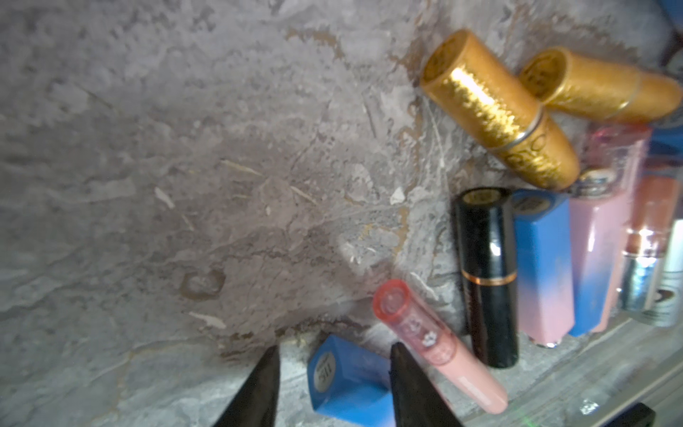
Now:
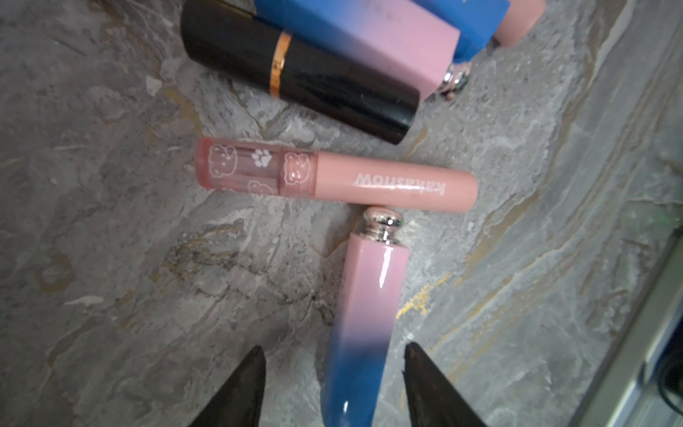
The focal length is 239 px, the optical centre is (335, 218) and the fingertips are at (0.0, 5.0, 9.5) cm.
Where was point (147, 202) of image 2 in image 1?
[321, 275]
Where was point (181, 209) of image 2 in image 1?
[340, 295]
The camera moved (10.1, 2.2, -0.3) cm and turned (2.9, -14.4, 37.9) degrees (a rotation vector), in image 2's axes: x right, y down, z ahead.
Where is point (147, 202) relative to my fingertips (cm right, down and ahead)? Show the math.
In image 1: (321, 275)
Lens distortion: small
Corrected for the turn = (321, 275) rotated by (-2.9, 14.4, -37.9) degrees = (422, 266)
Parallax in x = 422 - 147 = 275 px
Pixels from centre = 422 - 335 = 87 px
Depth = (focal length × move right - pixels from centre × move ahead) / parallax = (239 × 10.1 - 87 × (-0.3)) / 275 = (2413.9 - (-26.1)) / 275 = 2440 / 275 = 8.9 cm
Right of the camera = (x - centre x) × depth / focal length = (147 - 335) × 8.9 / 239 = -7.0 cm
Down from the camera = (y - centre y) × depth / focal length = (202 - 218) × 8.9 / 239 = -0.6 cm
Offset = (right, down, depth) - fingertips = (-7.0, -0.6, 8.9) - (0.0, 5.0, 9.5) = (-7.0, -5.6, -0.6) cm
Is that point where the fingertips would close? no
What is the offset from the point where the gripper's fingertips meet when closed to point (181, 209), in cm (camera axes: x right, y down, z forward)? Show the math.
In image 1: (340, 295)
Lens distortion: small
Corrected for the turn = (340, 295) rotated by (-2.9, 14.4, -37.9) degrees = (453, 272)
Parallax in x = 453 - 181 = 272 px
Pixels from centre = 453 - 335 = 118 px
Depth = (focal length × move right - pixels from centre × move ahead) / parallax = (239 × 10.1 - 118 × (-0.3)) / 272 = (2413.9 - (-35.4)) / 272 = 2449.3 / 272 = 9.0 cm
Right of the camera = (x - centre x) × depth / focal length = (181 - 335) × 9.0 / 239 = -5.8 cm
Down from the camera = (y - centre y) × depth / focal length = (209 - 218) × 9.0 / 239 = -0.3 cm
Offset = (right, down, depth) - fingertips = (-5.8, -0.3, 9.0) - (0.0, 5.0, 9.5) = (-5.8, -5.3, -0.5) cm
Is that point where the fingertips would close? no
